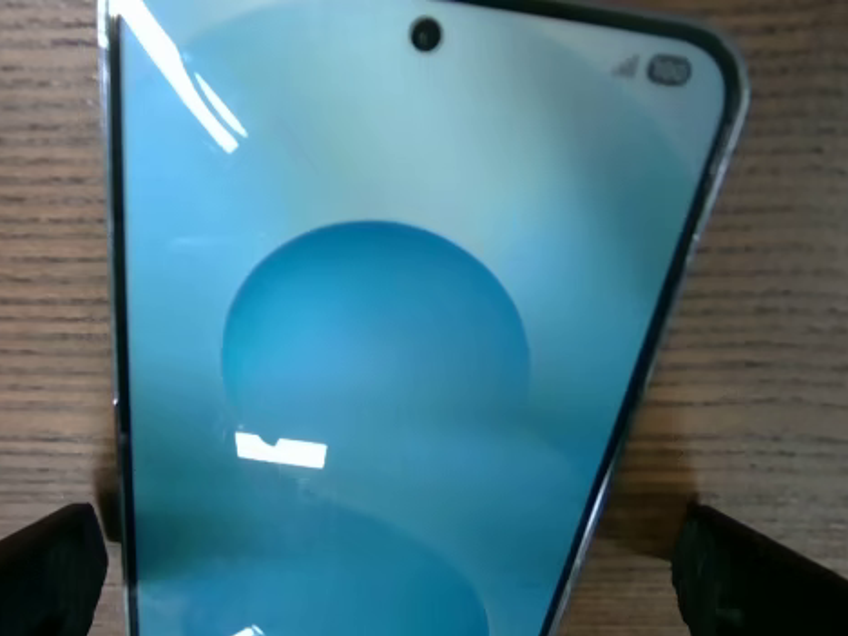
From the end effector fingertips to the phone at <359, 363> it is 0.032 m.
